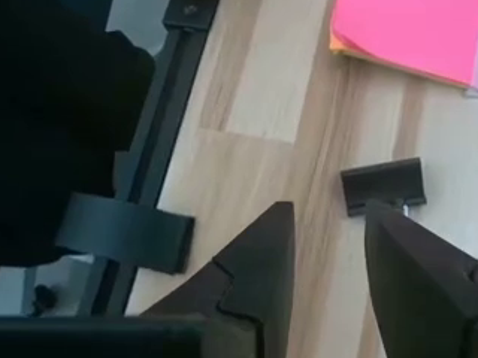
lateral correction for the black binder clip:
right
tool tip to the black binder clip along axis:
8.4 cm
